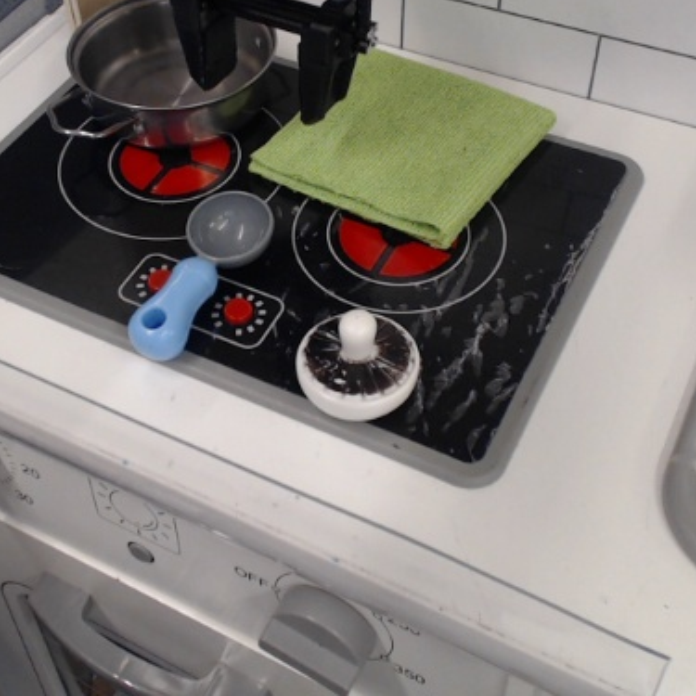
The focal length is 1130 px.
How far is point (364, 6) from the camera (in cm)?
44.9
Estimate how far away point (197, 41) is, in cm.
49.0
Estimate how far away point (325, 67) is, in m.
0.461
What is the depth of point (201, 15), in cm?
48.5
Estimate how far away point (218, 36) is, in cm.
50.3
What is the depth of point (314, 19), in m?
0.461
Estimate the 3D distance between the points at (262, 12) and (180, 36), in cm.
4.2
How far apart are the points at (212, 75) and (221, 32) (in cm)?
2.0
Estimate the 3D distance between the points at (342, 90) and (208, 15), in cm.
6.6
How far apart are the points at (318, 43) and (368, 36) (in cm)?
2.1
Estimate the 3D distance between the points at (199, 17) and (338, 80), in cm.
6.6
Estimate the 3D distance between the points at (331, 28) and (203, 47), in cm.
7.2
